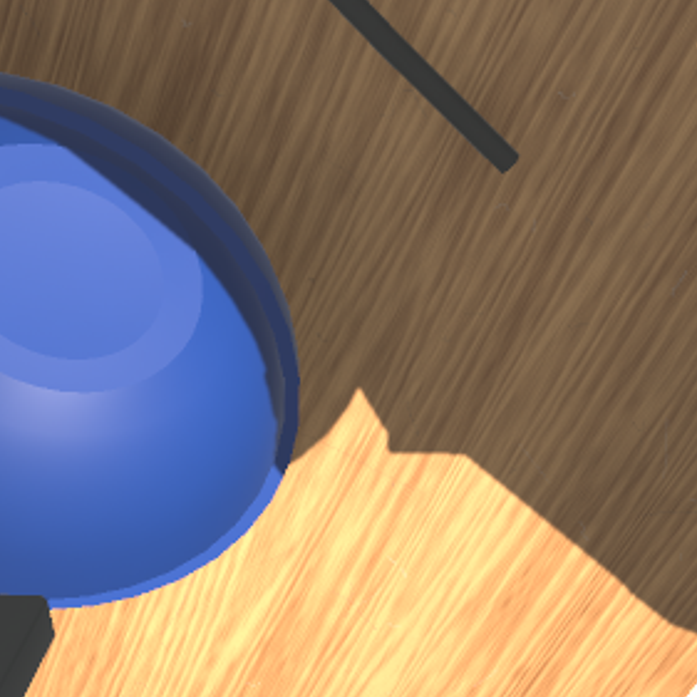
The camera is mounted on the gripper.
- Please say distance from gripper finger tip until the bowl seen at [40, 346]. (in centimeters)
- That's about 13.9 cm.
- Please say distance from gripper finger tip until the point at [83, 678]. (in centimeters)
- That's about 20.9 cm.
